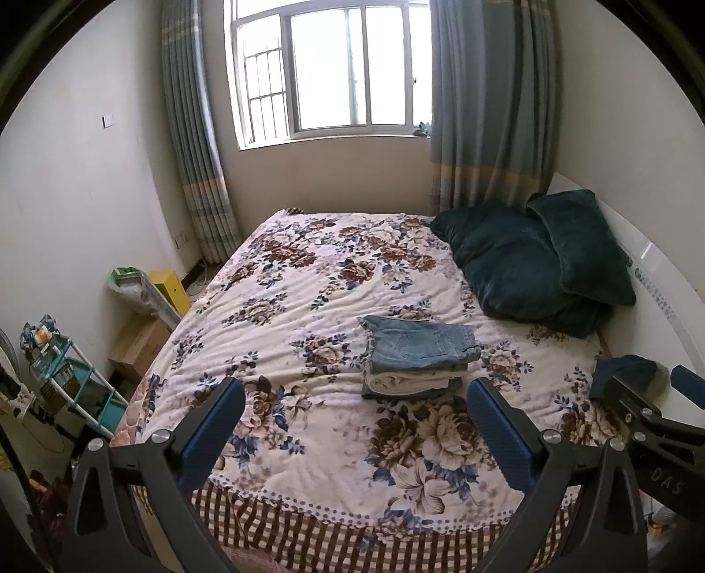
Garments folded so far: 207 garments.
- From the camera's point of view, how much farther is the surface at (472, 201) than the surface at (270, 401)?
- 90.9 cm
- Estimate the real-world distance between the surface at (270, 401) and the floral bed cover located at (308, 287).
- 54.5 cm
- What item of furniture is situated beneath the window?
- The bed is situated beneath the window.
- Quick one: the floral bed cover located at (308, 287) nearer the lens than the surface at (428, 199)?
- Yes
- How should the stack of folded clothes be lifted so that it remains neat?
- Support the stack from beneath and keep it level while lifting it.
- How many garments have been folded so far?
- A total of 207 garments have been folded so far.
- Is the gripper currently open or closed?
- The gripper is open.
- Which sits in front relative to the camera, the surface at (259, 211) or the surface at (183, 354)?
- The surface at (183, 354)
